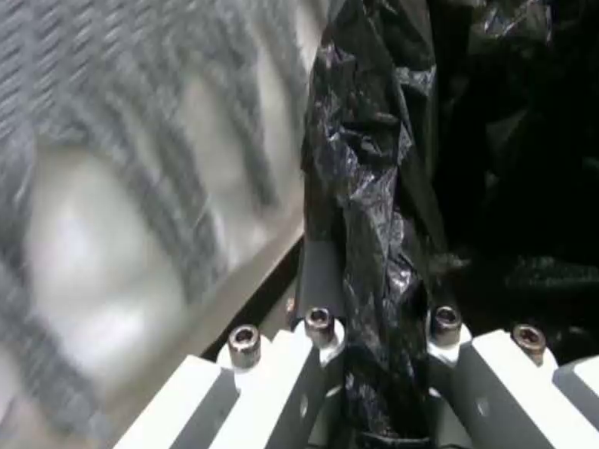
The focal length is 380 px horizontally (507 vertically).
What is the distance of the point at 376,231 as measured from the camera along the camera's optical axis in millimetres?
108

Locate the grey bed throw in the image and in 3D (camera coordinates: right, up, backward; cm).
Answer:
[111,102], at (-8.0, 3.9, -16.6)

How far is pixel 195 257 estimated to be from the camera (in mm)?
203

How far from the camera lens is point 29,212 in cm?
15.1

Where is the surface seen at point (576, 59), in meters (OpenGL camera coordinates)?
(0.118, 0.053, -0.150)

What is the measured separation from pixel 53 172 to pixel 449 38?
0.528 ft

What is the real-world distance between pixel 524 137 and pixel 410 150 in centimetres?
8.6

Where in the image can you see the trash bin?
[450, 139]

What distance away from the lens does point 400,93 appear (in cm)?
12.1

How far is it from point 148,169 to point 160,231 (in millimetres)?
23

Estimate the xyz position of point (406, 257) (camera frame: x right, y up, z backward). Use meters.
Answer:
(0.031, -0.007, -0.108)

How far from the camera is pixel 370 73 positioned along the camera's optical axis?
0.121 m

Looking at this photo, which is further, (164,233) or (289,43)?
(289,43)

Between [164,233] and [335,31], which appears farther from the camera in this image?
[164,233]

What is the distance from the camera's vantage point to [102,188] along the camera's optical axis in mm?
168

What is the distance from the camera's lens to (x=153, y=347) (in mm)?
192

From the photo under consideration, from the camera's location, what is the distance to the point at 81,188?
0.535 ft
